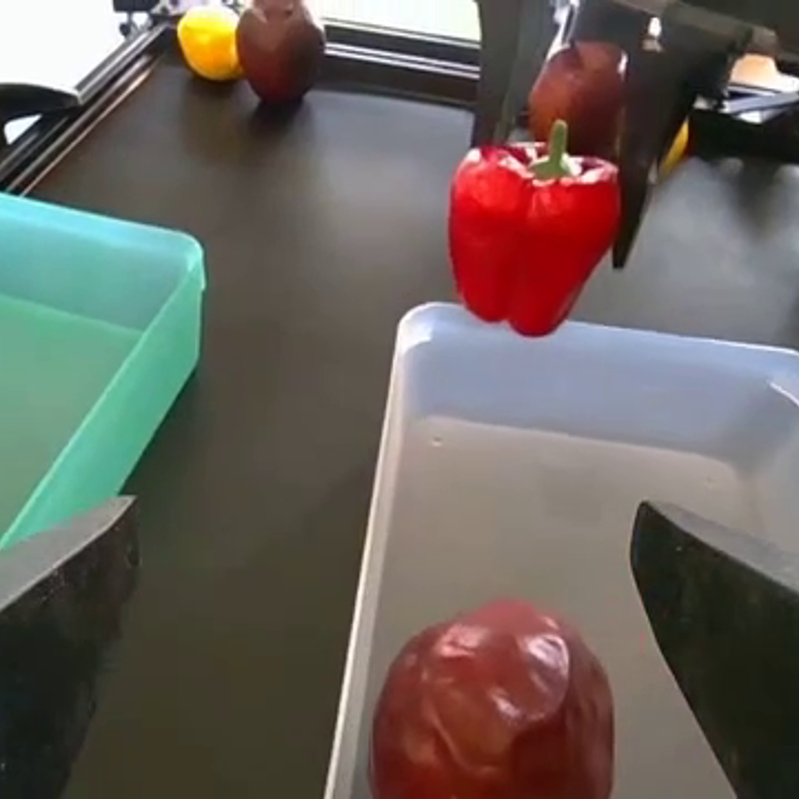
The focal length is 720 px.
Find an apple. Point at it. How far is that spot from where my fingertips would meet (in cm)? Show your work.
Where the fingertips would meet: pixel (392, 534), depth ≈ 11.0 cm
Apple: pixel (498, 700), depth ≈ 19.5 cm
Ahead = object depth − fingertip depth = 19.5 − 11.0 = 8.5 cm
Right of the fingertips ≈ 3.7 cm
Down from the fingertips ≈ 6.0 cm
Total distance = √(ahead² + right² + down²) = √(8.5² + 3.7² + 6.0²) = 11.0 cm
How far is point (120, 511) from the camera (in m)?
0.098
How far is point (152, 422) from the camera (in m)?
0.339
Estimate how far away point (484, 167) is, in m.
0.264
